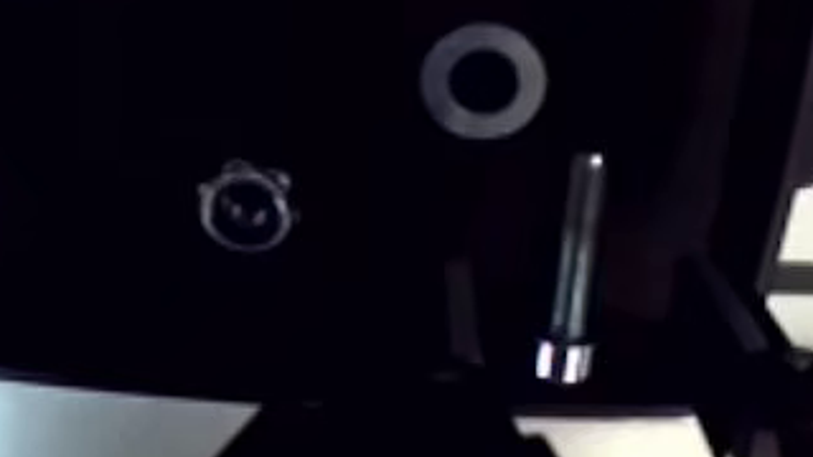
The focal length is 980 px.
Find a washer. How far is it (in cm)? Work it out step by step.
Location: (476, 39)
Edge pixels: (420, 81), (547, 81)
Span in pixels = 547 - 420 = 127 px
Real span ≈ 2.4 cm
Depth = focal length · real span / span in pixels = 980 · 2.4 / 127 = 18.5 cm
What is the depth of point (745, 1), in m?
0.170
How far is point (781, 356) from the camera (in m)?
0.136
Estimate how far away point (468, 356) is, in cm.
14.6
